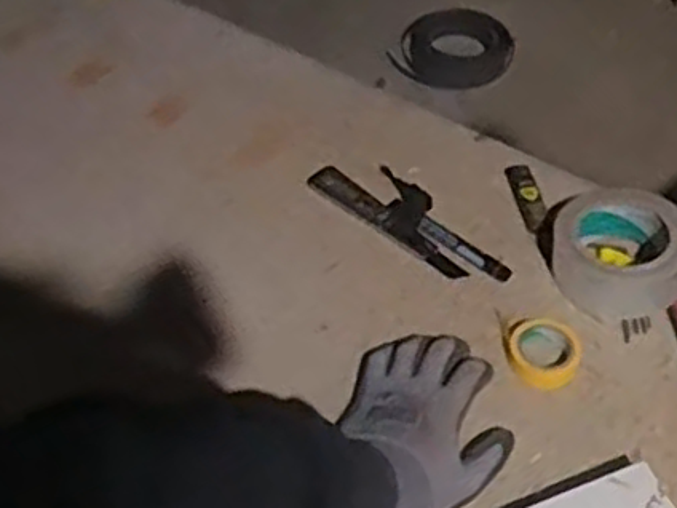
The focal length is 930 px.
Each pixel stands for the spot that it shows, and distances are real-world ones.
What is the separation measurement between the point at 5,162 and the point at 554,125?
4.933 feet

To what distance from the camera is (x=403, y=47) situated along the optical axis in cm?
242.7

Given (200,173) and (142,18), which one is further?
(142,18)

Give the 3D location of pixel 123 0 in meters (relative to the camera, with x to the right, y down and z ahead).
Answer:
(-0.249, -0.293, 1.080)

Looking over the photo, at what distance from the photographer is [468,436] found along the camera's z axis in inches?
27.64

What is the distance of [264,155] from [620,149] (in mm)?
1429

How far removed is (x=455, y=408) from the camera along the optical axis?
2.305 feet

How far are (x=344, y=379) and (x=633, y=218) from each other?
30.5cm

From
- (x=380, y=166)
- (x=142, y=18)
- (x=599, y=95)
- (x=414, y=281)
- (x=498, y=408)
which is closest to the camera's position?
(x=498, y=408)

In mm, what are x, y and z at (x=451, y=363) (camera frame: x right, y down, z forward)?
(87, 84, 721)

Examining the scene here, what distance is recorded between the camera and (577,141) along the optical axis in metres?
2.214

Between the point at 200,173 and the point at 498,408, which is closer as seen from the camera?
the point at 498,408

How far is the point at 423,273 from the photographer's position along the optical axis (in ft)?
2.705

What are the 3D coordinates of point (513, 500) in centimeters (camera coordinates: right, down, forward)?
(12.9, 18.2, 68.9)

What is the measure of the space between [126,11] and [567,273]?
0.576 metres

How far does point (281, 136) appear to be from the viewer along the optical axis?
97.3 centimetres

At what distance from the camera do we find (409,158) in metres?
0.916

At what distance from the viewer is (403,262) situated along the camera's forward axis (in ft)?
2.739

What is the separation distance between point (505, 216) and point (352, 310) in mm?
183

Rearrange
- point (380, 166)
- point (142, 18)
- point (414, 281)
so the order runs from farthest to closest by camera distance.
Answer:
1. point (142, 18)
2. point (380, 166)
3. point (414, 281)

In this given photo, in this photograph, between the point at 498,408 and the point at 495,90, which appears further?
the point at 495,90

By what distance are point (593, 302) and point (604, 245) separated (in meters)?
0.065

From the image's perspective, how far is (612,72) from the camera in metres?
2.363
